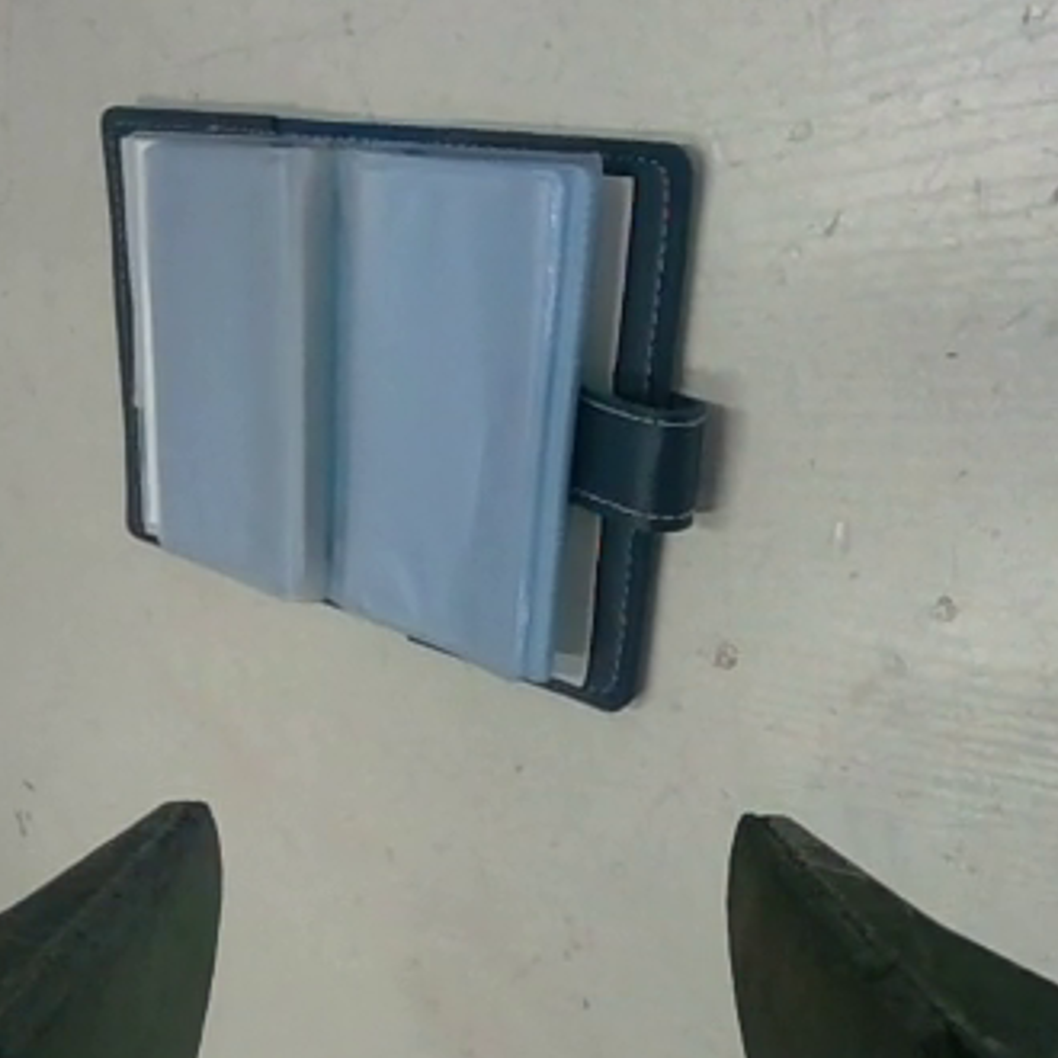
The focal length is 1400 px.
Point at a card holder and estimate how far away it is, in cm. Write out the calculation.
Position in the image: (418, 431)
Opposite edges: (381, 621), (413, 126)
Span in pixels = √((413 - 381)² + (621 - 126)²) = 496 px
True span ≈ 10.0 cm
Distance from the camera = focal length × true span / span in pixels = 1400 × 10.0 / 496 = 28.2 cm
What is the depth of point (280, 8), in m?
0.289
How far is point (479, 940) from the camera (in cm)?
31.7
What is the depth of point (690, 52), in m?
0.233
